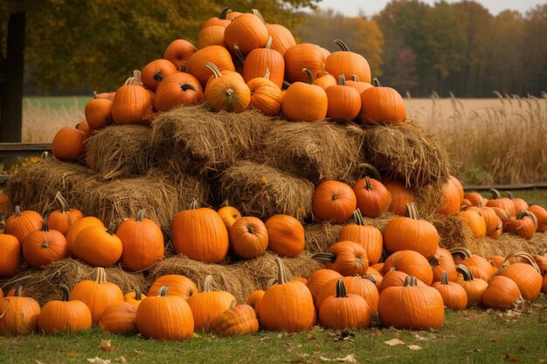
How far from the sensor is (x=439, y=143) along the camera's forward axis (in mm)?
7266

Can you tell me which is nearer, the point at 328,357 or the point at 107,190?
the point at 328,357

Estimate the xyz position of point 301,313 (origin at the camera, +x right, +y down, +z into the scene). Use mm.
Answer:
(174, 836, 5004)

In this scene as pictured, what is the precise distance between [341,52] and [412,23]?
4514 cm

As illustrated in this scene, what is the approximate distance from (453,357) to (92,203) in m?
3.27

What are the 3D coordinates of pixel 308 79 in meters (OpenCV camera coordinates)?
(0.33, -0.94, 7.26)

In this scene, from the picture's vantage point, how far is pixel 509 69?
44875 mm

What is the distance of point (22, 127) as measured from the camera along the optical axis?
17328 mm

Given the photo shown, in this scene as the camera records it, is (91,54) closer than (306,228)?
No

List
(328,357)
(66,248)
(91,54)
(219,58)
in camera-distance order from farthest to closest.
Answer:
(91,54)
(219,58)
(66,248)
(328,357)

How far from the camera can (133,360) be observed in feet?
13.9

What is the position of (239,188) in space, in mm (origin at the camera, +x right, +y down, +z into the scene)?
(-276, 57, 6473)

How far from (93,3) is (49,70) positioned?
342cm

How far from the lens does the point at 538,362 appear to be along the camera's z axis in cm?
417

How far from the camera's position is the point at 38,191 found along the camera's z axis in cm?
698

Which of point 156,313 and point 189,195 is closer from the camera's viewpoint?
point 156,313

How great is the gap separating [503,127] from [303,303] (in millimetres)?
10053

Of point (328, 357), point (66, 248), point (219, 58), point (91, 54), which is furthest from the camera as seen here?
point (91, 54)

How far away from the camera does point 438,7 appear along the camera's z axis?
50188 millimetres

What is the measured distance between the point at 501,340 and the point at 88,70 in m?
15.5

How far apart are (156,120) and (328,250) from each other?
1.86 metres

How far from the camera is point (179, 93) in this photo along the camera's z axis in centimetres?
705

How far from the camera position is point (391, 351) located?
4.47 metres
